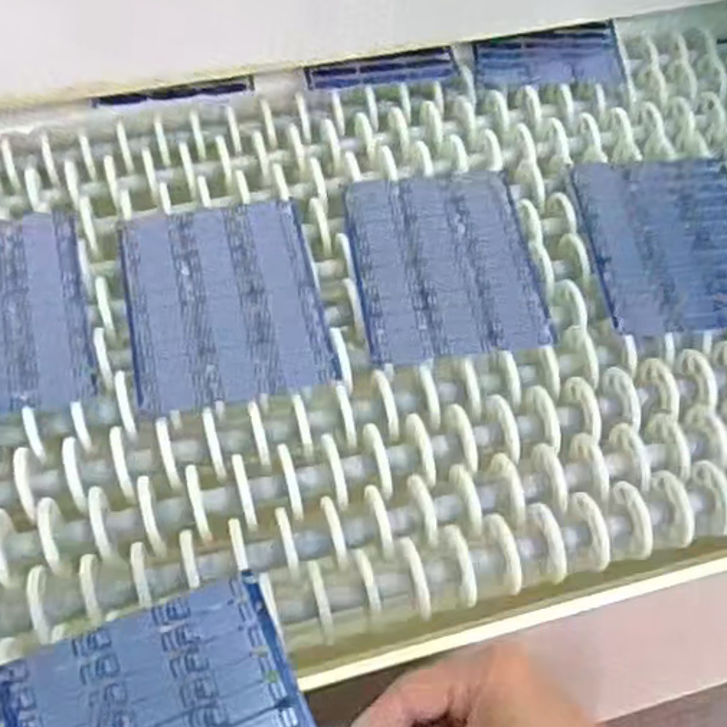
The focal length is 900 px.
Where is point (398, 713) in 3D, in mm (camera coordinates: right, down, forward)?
(14, 140, 351)

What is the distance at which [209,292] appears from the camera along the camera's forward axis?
53.7 centimetres

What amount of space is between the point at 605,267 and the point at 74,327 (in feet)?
1.027

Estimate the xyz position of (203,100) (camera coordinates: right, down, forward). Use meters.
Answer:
(-0.107, -0.176, 0.645)

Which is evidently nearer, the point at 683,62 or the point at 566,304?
the point at 566,304

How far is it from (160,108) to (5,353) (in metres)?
0.218

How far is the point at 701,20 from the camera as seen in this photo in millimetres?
718

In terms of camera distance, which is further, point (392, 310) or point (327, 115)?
point (327, 115)

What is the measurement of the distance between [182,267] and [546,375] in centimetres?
22.2

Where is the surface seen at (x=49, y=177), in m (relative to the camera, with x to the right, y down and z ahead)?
(-0.200, -0.117, 0.615)

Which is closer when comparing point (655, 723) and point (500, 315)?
point (500, 315)

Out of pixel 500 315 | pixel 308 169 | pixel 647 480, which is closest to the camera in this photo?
pixel 647 480

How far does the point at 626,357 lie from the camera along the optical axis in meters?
0.526

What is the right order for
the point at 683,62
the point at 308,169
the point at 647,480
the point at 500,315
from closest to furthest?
the point at 647,480, the point at 500,315, the point at 308,169, the point at 683,62

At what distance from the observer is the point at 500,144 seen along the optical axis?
636mm

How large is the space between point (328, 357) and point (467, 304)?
0.088 m

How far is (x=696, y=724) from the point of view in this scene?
1296mm

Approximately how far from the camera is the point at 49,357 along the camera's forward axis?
0.510 metres

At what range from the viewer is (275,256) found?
1.809ft

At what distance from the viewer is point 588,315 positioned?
1.789 ft

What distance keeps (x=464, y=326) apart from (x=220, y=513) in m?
0.174

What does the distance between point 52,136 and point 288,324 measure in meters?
0.228

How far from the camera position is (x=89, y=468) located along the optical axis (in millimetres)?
490
